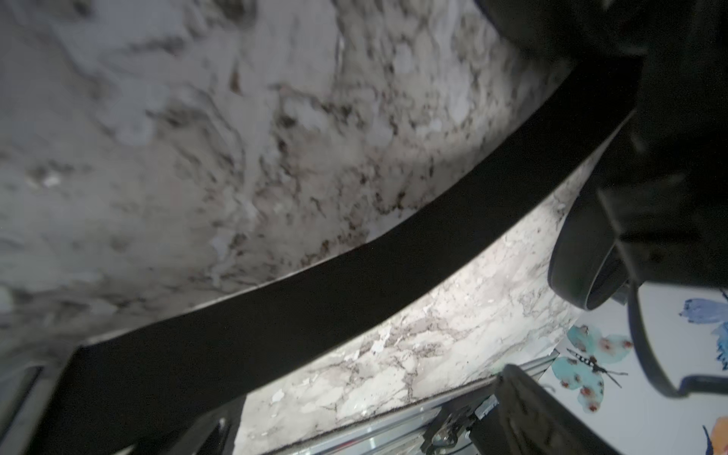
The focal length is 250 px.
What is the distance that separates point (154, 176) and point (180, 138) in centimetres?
1.1

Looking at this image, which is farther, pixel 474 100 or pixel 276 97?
pixel 474 100

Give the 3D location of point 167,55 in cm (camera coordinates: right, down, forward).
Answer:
(-4.3, -3.5, 5.4)

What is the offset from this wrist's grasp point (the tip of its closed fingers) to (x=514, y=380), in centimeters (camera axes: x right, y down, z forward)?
(4.6, -0.7, -1.6)

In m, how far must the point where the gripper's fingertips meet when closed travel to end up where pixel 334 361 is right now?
0.05

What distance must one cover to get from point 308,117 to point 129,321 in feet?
0.25

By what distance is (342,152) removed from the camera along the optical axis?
0.279ft

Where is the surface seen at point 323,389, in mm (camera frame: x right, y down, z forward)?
(-25, 85, 147)

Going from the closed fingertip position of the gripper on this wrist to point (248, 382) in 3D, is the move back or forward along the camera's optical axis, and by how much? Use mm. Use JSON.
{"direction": "back", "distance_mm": 21}

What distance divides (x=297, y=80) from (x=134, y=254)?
62 mm

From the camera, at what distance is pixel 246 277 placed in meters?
0.09

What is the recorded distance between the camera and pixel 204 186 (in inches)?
2.72

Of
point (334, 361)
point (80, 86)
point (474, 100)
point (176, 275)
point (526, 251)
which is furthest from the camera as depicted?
point (526, 251)

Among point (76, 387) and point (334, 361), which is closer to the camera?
point (76, 387)

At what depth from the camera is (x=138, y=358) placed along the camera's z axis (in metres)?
0.07

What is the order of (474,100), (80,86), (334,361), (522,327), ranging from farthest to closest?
(522,327)
(334,361)
(474,100)
(80,86)

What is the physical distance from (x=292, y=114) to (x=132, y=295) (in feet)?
0.22

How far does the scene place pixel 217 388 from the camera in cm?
7.3

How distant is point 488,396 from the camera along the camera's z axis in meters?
0.33

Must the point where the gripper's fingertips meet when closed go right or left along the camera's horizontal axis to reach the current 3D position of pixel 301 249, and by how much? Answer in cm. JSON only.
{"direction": "left", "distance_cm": 2.5}

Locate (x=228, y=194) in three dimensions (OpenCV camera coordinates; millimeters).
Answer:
(-40, -10, 73)

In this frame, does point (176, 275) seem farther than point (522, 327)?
No

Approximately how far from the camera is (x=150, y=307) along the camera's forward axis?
76 mm

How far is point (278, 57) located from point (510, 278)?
0.738 feet

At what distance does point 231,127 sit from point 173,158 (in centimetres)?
1.5

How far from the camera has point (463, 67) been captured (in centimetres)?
9.4

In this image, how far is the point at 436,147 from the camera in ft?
0.35
